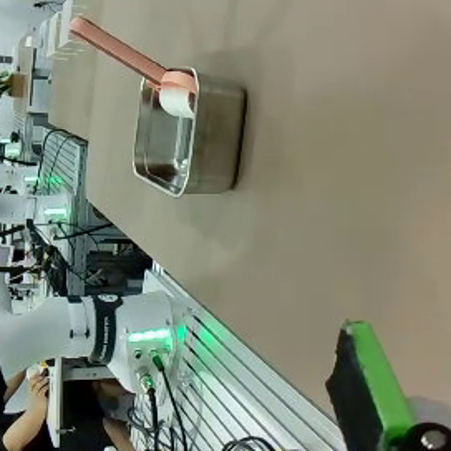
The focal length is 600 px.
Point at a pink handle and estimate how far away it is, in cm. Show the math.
Position in the image: (87, 30)
Endpoints: (71, 20), (162, 78)
Apparent size = √((162 − 71)² + (78 − 20)²) = 108 px
True size ≈ 11.0 cm
Depth = focal length × true size / apparent size = 600 × 11.0 / 108 = 61.1 cm
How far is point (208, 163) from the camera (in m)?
0.562
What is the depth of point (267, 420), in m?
0.769
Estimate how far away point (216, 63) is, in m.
0.649
